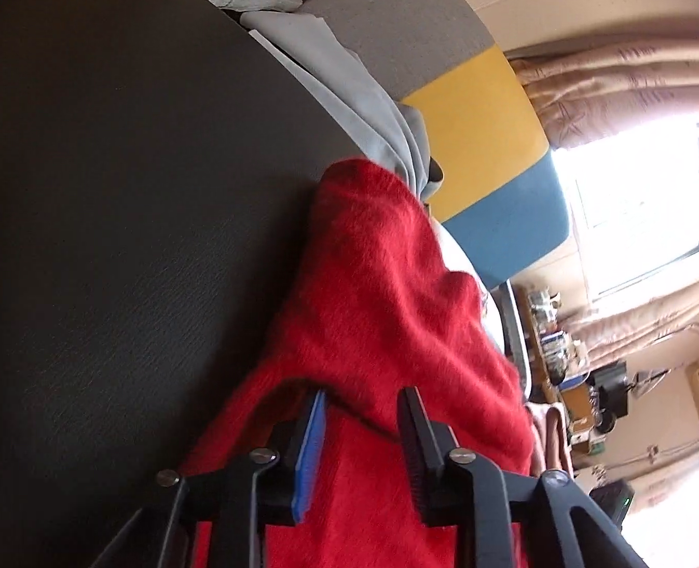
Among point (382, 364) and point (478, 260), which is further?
point (478, 260)

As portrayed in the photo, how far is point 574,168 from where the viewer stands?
104.6 cm

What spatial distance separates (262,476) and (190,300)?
74 millimetres

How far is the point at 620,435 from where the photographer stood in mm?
1897

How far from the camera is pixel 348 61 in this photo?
534 mm

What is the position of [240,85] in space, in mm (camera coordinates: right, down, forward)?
(-84, -153, 201)

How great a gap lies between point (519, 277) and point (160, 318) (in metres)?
1.605

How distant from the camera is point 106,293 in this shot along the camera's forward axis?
8.6 centimetres

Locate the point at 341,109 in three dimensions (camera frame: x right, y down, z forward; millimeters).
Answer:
(-16, -304, 497)

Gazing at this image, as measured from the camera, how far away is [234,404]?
0.343 ft

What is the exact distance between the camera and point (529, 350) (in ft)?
4.156

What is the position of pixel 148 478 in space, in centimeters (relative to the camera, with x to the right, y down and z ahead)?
(-6.4, 5.9, 7.2)

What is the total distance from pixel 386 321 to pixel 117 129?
0.158 metres

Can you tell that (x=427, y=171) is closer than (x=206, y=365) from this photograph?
No

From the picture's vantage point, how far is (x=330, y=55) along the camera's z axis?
19.67 inches

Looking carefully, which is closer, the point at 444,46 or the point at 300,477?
the point at 300,477

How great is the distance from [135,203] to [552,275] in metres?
1.699

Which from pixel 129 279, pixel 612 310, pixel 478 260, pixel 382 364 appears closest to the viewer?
pixel 129 279

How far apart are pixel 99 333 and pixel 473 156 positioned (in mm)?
921

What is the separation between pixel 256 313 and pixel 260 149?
11.4 cm

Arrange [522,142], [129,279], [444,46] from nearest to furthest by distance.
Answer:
[129,279]
[444,46]
[522,142]

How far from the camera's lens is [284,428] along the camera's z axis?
92 millimetres

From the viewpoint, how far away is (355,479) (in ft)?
0.388
